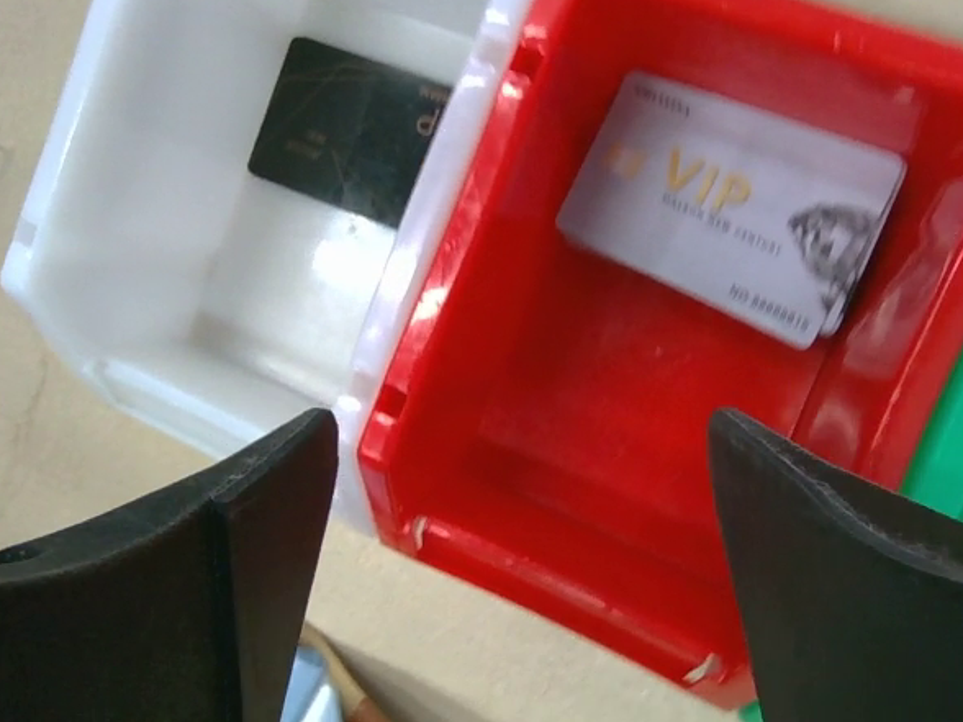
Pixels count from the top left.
- To push the thin credit card at x=726, y=198 off the farther of the photo's left and right edges, which side of it do I poke, right or left?
= right
- If the image is turned a quarter turn clockwise, does the black card at x=349, y=126 end up higher or lower than the thin credit card at x=726, y=198?
= higher
